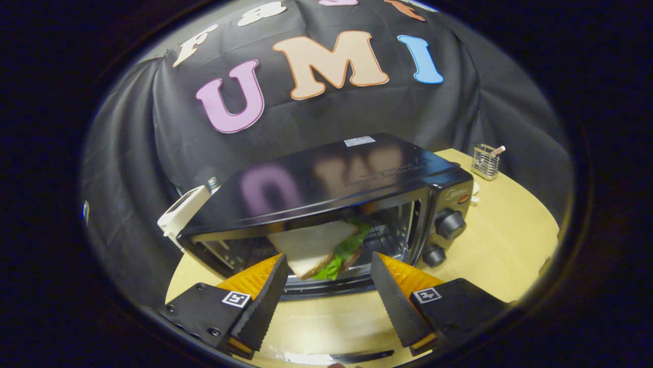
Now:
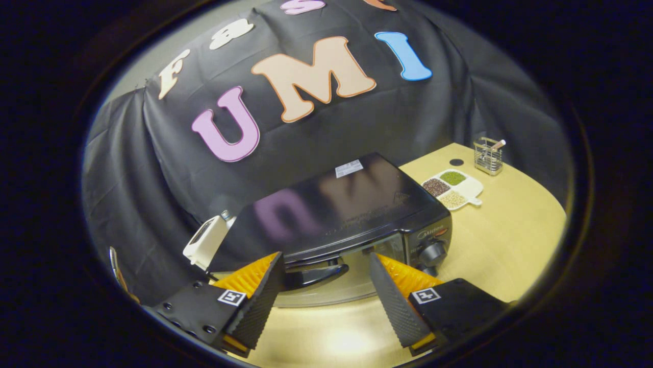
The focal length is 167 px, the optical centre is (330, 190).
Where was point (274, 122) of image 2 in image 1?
[282, 98]
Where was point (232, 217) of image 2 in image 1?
[218, 186]
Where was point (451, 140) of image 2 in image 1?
[449, 146]
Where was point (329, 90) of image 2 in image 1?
[343, 77]
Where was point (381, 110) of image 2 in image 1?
[389, 104]
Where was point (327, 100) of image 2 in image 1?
[339, 85]
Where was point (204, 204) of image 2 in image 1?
[189, 175]
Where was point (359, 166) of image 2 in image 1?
[371, 140]
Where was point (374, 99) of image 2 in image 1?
[384, 93]
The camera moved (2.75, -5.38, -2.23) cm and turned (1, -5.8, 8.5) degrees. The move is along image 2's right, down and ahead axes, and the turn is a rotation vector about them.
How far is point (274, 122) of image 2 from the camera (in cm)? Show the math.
Match in image 1: (282, 98)
Lens distortion: too large to triangulate
Estimated depth ≈ 51.9 cm
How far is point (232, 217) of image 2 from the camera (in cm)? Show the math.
Match in image 1: (218, 186)
Lens distortion: too large to triangulate
Estimated depth ≈ 42.2 cm
